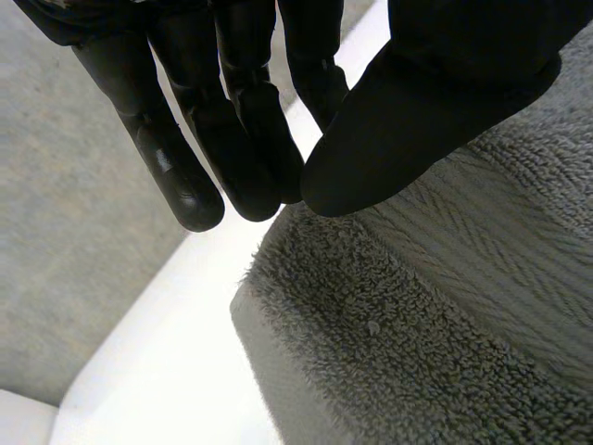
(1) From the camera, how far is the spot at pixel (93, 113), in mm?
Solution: Approximately 470 millimetres.
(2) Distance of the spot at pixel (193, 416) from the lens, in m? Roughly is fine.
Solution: Approximately 0.33 metres.
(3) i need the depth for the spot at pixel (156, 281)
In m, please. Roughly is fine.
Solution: Approximately 0.54 metres.
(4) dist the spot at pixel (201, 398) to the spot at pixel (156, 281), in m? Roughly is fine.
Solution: Approximately 0.25 metres.
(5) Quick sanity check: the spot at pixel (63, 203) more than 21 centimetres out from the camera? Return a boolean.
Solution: True
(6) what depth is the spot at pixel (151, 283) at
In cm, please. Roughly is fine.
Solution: Approximately 54 centimetres.
